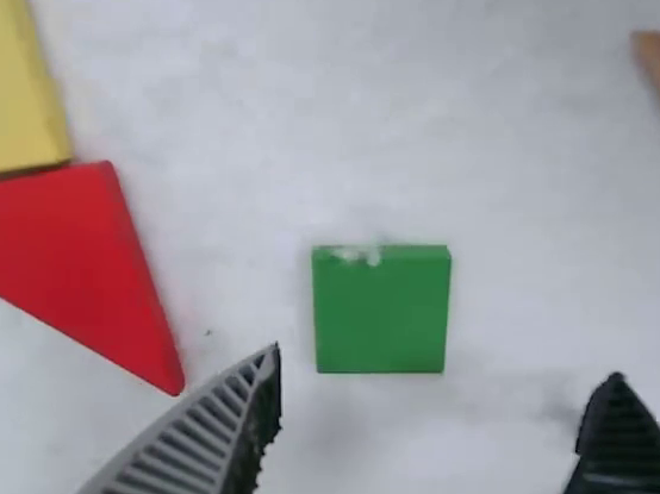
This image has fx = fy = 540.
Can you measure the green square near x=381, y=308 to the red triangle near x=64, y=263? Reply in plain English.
The distance separating the green square near x=381, y=308 and the red triangle near x=64, y=263 is roughly 0.084 meters.
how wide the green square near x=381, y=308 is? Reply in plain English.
For the green square near x=381, y=308, the width is 0.035 meters.
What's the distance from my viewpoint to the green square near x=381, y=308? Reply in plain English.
The green square near x=381, y=308 appears at a camera distance of 0.139 meters.
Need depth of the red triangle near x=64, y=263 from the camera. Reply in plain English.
From the lens, the red triangle near x=64, y=263 is about 0.142 meters away.
